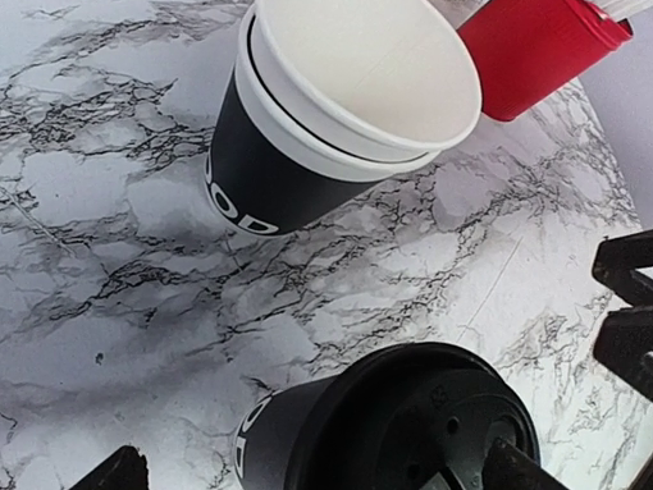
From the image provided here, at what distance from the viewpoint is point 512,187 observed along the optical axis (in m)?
0.358

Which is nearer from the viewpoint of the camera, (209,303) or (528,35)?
(209,303)

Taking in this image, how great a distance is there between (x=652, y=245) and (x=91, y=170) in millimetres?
246

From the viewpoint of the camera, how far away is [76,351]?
16.9 cm

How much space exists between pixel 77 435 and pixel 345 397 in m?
0.135

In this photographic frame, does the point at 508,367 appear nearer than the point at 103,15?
No

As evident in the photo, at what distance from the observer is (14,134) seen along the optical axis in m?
0.180

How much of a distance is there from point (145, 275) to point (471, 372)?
0.503 feet

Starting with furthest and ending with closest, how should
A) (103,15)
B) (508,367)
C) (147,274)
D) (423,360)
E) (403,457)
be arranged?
(508,367) > (103,15) > (147,274) > (423,360) > (403,457)

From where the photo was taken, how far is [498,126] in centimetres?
38.0

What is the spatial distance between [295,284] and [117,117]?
13.5 cm

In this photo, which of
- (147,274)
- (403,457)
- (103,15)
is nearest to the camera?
(403,457)

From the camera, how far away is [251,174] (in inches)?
6.42

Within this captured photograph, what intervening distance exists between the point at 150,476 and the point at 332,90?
0.202 m

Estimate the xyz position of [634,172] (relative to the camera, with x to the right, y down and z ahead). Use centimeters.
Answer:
(48.4, -11.4, 55.6)

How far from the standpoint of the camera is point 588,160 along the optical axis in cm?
46.7

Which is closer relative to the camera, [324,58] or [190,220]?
[324,58]

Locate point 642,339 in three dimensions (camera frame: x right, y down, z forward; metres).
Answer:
(0.086, 0.025, 0.094)

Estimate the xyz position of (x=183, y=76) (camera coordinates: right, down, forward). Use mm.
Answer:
(-86, -102, 238)

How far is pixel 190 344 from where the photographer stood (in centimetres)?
19.5

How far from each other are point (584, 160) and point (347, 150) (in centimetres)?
46.0

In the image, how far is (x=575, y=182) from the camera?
1.404 feet

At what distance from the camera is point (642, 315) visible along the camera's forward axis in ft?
0.311
